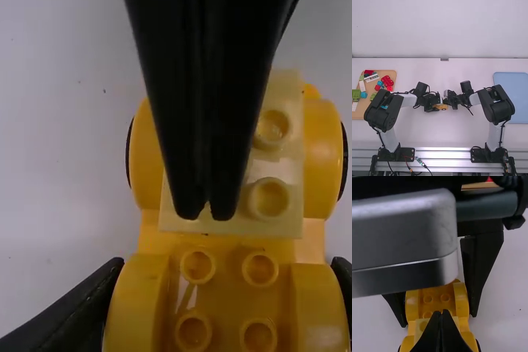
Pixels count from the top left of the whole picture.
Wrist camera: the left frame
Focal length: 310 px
Which horizontal and vertical shift centers the end effector on the pale yellow block @ <278, 160>?
right by 0.5 in and up by 1.7 in
